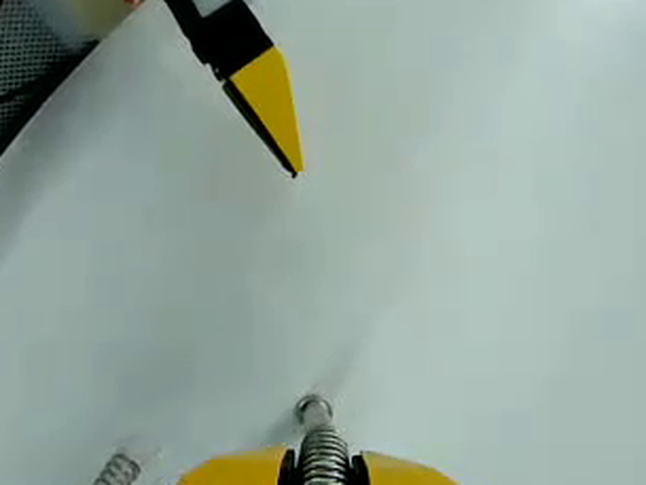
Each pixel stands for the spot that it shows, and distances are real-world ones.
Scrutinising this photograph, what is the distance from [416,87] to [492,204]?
0.254ft

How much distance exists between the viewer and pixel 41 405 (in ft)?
0.62

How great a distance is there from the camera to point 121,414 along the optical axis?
0.20 metres

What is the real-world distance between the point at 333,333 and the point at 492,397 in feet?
0.29

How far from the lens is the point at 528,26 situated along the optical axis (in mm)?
258

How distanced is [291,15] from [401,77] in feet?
0.25

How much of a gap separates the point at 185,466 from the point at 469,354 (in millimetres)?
152

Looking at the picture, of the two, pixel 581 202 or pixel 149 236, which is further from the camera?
pixel 581 202

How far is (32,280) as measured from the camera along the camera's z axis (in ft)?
0.66

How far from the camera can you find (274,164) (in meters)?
0.22

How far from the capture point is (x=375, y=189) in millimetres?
226

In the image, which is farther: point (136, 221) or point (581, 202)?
point (581, 202)

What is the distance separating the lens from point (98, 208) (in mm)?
212

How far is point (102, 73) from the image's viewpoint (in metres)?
0.23

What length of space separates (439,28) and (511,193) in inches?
4.38

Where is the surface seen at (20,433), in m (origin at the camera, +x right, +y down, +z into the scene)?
(-0.162, 0.104, 0.186)

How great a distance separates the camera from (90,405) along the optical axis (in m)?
0.19

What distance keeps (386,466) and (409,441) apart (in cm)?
11.9

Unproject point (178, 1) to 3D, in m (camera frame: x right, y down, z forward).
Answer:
(-0.049, -0.082, 0.131)

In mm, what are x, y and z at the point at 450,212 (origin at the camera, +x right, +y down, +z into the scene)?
(66, -15, 227)

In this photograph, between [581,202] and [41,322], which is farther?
[581,202]
